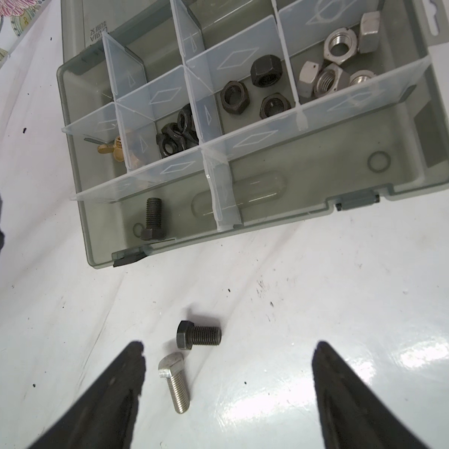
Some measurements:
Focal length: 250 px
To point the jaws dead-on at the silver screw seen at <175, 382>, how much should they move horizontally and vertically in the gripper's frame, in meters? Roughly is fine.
left: 0.05 m, then down: 0.16 m
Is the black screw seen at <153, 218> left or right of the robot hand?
left
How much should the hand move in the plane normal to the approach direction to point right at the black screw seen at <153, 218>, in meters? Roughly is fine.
left: 0.08 m, then down: 0.03 m
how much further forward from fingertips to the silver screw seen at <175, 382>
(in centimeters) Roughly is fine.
9 cm
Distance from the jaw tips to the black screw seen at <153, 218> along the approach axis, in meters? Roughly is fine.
0.16 m
